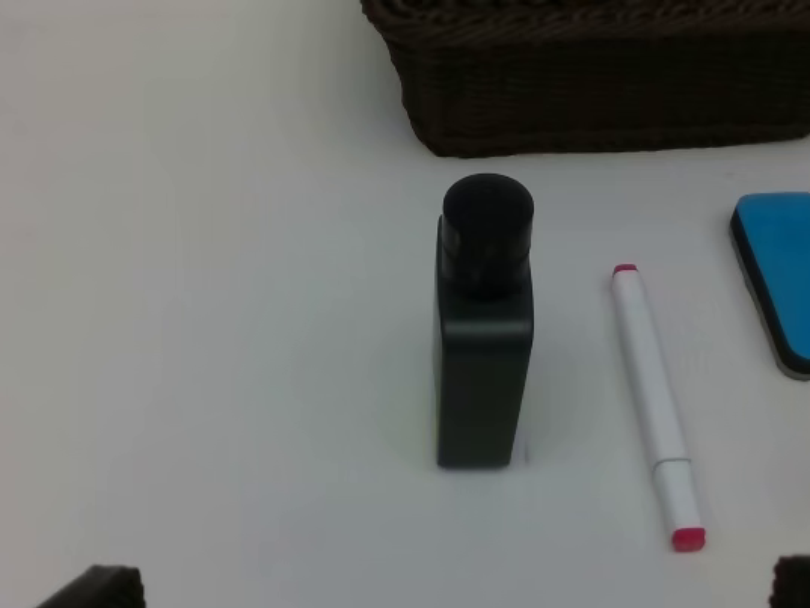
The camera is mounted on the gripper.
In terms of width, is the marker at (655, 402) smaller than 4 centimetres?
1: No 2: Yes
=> 2
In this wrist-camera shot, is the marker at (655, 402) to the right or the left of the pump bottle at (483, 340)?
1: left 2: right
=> 2
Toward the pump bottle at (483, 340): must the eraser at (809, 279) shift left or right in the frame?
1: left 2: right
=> 1
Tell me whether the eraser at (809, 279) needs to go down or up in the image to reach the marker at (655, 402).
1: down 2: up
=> 1
